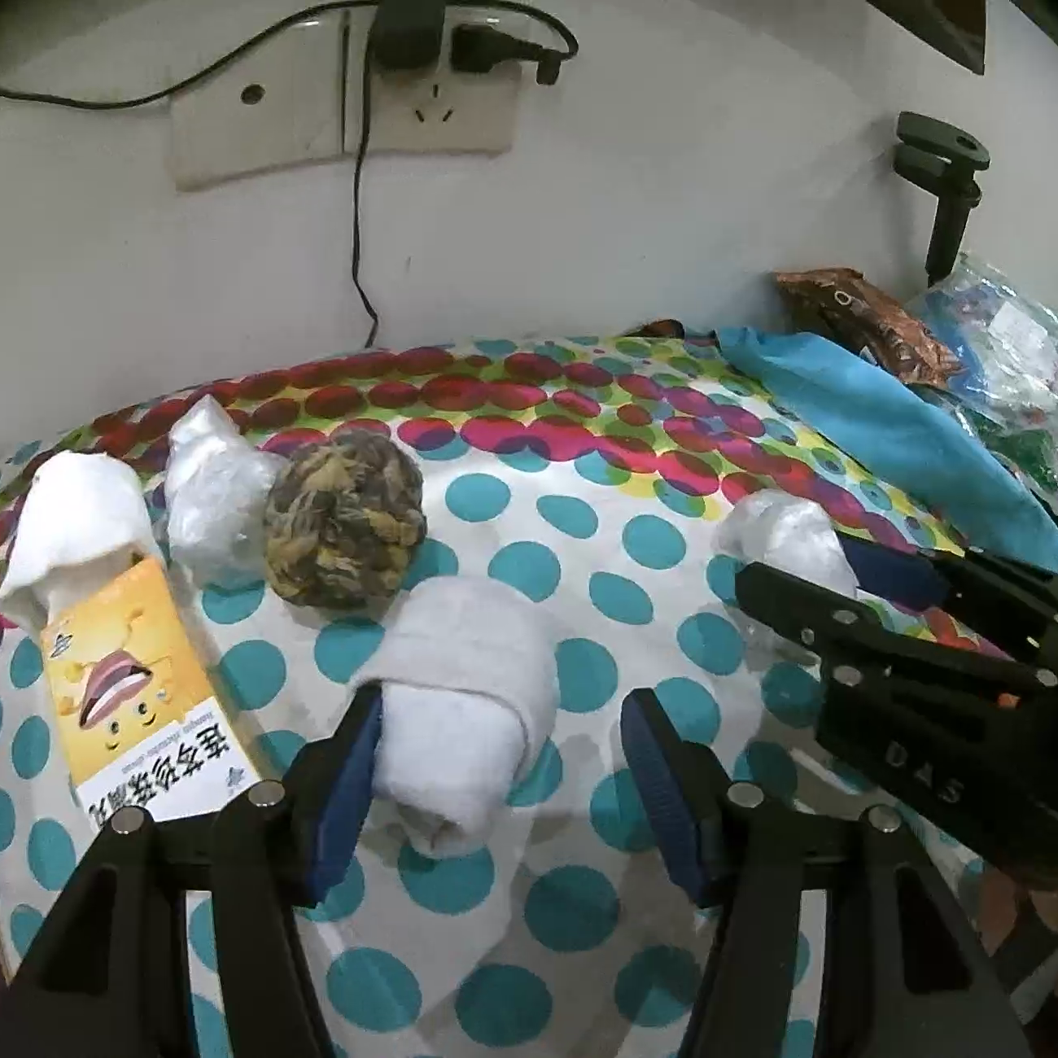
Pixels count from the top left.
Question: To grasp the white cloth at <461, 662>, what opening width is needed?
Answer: 2 inches.

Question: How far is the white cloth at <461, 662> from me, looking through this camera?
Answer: 5 inches.

